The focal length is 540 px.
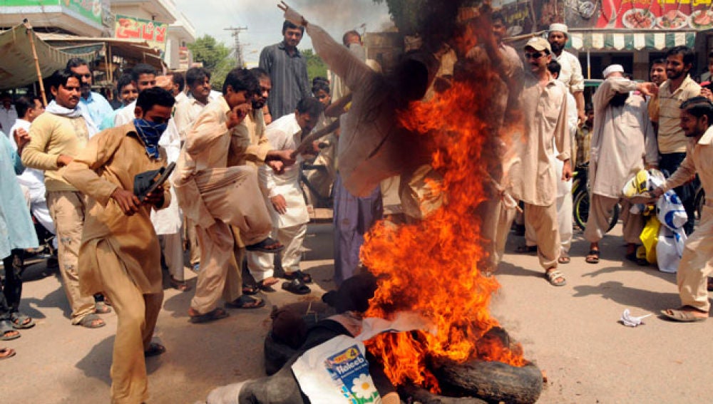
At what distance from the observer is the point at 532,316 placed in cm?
524

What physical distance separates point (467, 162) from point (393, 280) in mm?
1112

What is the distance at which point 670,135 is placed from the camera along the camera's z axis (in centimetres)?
689

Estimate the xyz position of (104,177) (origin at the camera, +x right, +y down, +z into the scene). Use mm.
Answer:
(-1737, -167, 3754)

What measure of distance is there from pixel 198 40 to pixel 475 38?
55.1 m

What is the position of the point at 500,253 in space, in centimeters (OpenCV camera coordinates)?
(169, 61, 642)

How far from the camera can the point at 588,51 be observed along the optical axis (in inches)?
737

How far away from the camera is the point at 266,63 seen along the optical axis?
24.8 ft

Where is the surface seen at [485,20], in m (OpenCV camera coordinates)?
(1.00, -1.40, 4.20)

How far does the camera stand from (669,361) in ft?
13.7

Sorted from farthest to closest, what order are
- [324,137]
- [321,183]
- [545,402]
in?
1. [321,183]
2. [324,137]
3. [545,402]

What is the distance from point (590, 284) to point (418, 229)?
2867 millimetres

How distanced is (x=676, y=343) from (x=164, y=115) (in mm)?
4466

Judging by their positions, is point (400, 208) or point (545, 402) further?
point (400, 208)

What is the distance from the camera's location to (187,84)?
7.14 m

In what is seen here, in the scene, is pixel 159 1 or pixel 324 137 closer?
pixel 324 137

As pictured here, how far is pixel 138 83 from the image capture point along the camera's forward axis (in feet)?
22.8

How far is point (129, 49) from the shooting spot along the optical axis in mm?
13203

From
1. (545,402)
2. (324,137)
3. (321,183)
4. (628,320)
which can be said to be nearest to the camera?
(545,402)

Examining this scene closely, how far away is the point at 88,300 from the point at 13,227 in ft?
3.19

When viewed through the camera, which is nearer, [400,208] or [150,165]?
[150,165]

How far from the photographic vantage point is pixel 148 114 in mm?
3904

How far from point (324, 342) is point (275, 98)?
494cm
